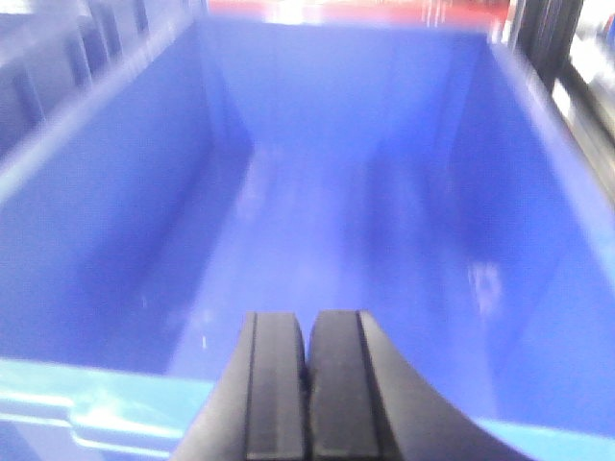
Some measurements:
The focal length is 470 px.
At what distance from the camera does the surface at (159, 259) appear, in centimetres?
Its depth is about 47.0 centimetres.
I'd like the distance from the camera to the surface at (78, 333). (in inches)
Looks like 13.7 inches.
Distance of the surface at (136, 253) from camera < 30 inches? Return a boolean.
true
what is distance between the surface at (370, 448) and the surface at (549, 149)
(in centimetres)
That's roughly 31.3 centimetres.
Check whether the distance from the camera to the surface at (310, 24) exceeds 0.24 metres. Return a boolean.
true
